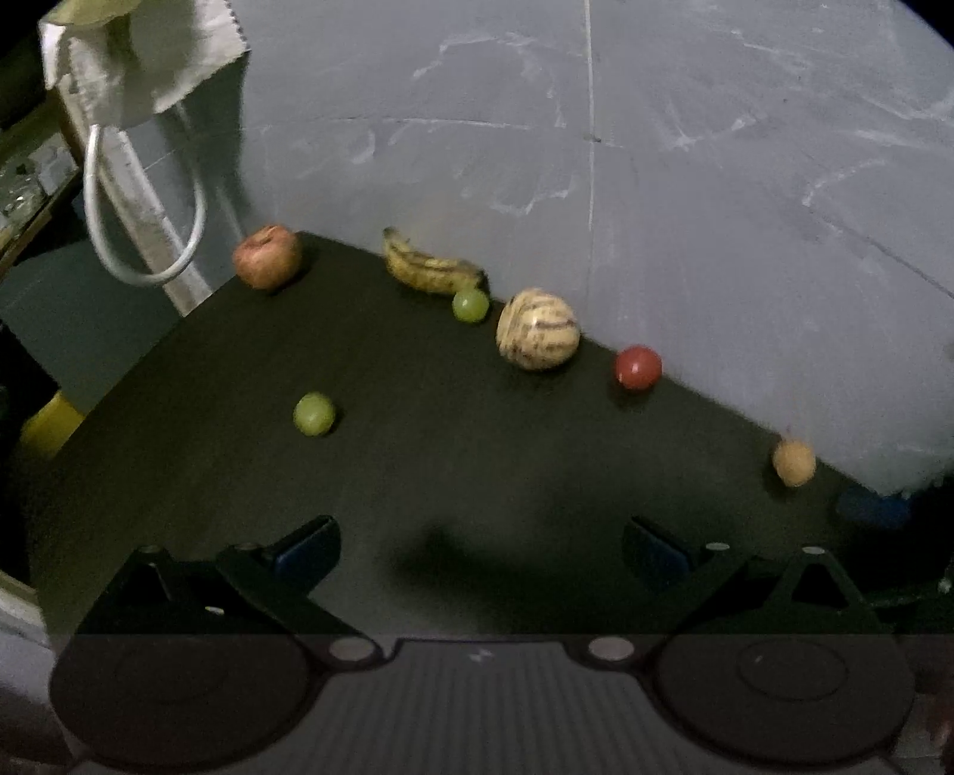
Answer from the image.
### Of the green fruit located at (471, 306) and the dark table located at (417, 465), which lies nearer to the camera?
Pretty sure it's the dark table.

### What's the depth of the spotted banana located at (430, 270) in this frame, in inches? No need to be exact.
13 inches or so.

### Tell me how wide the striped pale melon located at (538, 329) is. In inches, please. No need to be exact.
It's about 2 inches across.

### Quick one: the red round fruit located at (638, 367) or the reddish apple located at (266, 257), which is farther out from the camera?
Farther: the reddish apple

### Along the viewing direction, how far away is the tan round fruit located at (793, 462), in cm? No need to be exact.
It's about 21 centimeters away.

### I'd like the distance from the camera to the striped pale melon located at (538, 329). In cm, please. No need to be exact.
The depth is 26 centimeters.

